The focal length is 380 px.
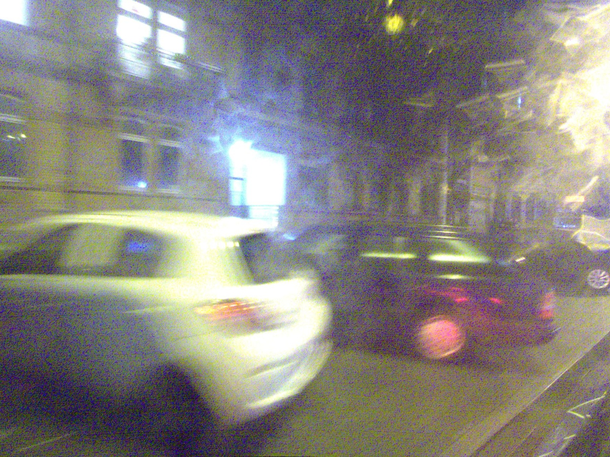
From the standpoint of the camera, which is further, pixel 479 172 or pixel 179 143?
pixel 479 172

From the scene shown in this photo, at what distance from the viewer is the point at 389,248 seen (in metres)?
4.33

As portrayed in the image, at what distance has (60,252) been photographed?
268 centimetres

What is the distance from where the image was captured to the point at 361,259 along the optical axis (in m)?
5.27

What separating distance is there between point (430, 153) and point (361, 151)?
190 inches

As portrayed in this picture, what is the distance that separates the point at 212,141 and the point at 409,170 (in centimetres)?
1225

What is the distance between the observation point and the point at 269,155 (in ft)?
53.2

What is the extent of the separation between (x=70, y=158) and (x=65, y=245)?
8.12 m

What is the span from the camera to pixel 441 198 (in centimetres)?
2393

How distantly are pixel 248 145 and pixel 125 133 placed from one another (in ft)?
14.6

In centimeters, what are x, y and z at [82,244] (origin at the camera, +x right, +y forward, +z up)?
(-163, 266, -11)

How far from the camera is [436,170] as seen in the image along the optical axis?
76.6 feet

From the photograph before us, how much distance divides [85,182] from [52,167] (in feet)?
2.75

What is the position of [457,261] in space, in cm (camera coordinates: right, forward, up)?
(215, 556, -44)

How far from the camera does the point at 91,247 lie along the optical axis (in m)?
2.69

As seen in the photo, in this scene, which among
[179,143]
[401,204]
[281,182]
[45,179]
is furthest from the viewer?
[401,204]

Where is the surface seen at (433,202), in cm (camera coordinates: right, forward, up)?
(794, 2421, 156)

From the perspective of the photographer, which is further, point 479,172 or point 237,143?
point 479,172

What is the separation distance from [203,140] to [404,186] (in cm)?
1254

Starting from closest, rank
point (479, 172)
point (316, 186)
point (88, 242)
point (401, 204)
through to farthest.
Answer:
point (88, 242) < point (316, 186) < point (401, 204) < point (479, 172)

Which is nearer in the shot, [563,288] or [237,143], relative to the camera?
[563,288]

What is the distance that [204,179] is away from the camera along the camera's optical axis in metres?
12.3

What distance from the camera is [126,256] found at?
290 centimetres
